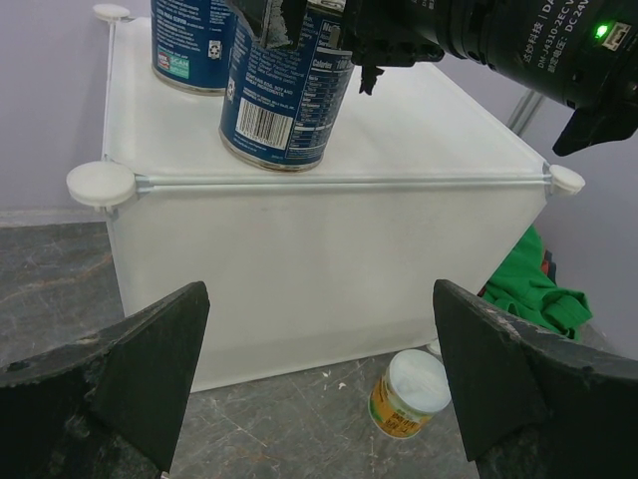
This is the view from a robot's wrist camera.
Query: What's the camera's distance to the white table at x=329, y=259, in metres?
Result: 0.351 m from the camera.
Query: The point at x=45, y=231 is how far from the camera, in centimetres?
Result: Roughly 57.4 cm from the viewpoint.
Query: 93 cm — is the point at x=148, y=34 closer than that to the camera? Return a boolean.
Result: True
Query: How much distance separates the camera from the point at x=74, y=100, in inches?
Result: Looks like 19.6 in.
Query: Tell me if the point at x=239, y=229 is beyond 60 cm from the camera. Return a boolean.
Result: False
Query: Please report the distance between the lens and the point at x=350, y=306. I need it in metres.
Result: The camera is 0.423 m from the point at x=350, y=306.
